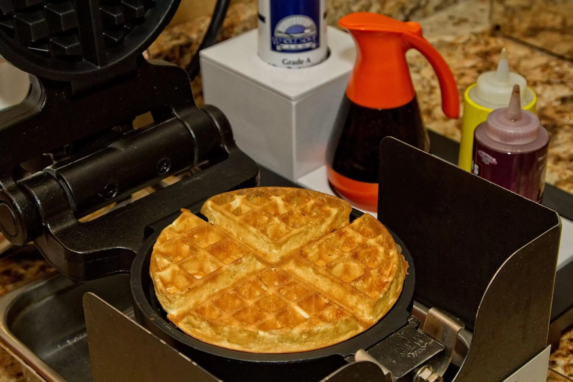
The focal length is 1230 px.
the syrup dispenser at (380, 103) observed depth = 1141mm.
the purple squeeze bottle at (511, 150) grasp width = 71mm.
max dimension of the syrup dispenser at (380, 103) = 176mm.
